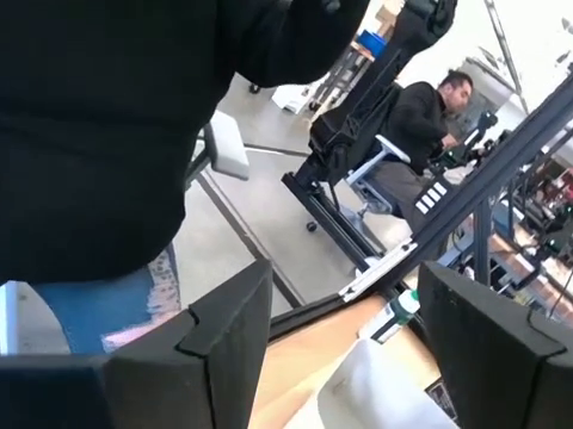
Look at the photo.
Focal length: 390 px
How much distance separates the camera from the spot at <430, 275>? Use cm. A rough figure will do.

around 10 centimeters

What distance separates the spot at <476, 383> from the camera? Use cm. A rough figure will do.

around 7 centimeters

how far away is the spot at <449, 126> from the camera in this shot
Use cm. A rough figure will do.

around 234 centimeters

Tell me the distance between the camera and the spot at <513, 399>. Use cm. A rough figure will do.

around 6 centimeters

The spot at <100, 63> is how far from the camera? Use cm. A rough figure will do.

around 43 centimeters

